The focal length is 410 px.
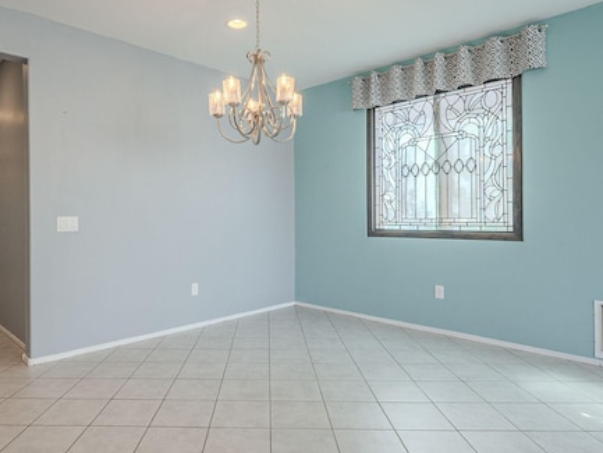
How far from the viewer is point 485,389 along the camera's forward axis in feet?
9.46

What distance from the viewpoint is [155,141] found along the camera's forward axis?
3770mm

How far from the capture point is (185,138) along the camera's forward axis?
4.04 meters

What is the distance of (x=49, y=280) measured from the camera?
120 inches

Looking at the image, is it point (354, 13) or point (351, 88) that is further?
point (351, 88)

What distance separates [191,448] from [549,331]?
3.01m

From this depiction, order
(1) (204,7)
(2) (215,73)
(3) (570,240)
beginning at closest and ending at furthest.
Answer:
1. (1) (204,7)
2. (3) (570,240)
3. (2) (215,73)

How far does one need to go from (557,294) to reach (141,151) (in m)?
3.75

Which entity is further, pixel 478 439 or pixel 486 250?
pixel 486 250

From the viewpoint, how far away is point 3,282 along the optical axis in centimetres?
380

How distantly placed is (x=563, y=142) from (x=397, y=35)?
1.60 metres

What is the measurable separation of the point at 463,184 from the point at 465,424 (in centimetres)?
230

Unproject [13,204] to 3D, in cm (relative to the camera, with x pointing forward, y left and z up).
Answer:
(345, 264, 20)

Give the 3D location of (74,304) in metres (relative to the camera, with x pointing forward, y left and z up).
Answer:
(3.22, 1.89, -0.65)

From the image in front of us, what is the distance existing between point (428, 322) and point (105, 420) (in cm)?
310

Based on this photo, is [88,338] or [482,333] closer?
[88,338]

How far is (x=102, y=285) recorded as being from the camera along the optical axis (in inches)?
134

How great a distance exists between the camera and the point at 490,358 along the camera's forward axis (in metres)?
3.50

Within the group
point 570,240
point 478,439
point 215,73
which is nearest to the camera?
point 478,439

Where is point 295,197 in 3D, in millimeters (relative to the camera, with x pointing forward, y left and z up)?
(5231, 94, 378)

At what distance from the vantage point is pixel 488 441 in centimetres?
222

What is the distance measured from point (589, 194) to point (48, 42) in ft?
14.4

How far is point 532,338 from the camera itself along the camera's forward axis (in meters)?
3.67
